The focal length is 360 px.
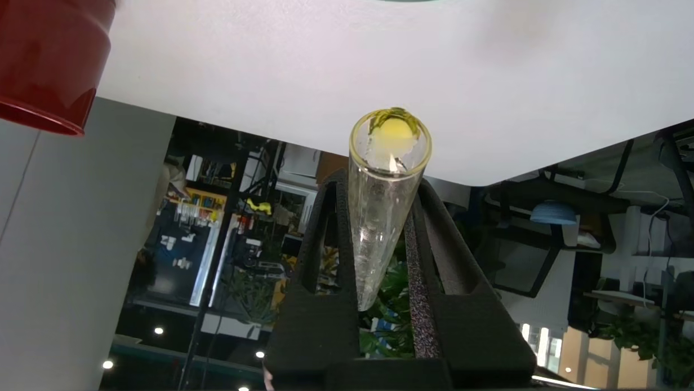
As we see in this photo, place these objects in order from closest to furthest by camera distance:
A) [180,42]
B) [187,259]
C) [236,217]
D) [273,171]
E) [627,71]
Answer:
[627,71]
[180,42]
[236,217]
[273,171]
[187,259]

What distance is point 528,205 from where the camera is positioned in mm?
1915

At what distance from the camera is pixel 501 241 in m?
2.065

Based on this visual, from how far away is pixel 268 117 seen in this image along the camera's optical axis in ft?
1.343

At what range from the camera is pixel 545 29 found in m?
0.174

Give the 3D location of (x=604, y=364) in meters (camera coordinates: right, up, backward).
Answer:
(2.103, -1.379, -2.946)

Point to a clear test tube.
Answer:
(382,220)

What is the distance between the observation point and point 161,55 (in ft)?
1.016

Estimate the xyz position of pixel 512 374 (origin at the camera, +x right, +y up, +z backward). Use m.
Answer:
(0.030, -0.033, -0.066)

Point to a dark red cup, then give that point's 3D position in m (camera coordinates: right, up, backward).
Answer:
(41, 57), at (-0.166, 0.075, -0.194)

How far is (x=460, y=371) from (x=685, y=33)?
18.5 centimetres

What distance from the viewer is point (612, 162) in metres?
1.917

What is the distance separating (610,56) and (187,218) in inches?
96.39

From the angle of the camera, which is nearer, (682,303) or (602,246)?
(602,246)

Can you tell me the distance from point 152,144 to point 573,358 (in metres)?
3.691

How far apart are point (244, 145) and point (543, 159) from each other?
48.90 inches

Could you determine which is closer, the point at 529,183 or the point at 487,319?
the point at 487,319

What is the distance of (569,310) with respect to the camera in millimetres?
2953

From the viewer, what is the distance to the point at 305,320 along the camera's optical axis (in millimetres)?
77
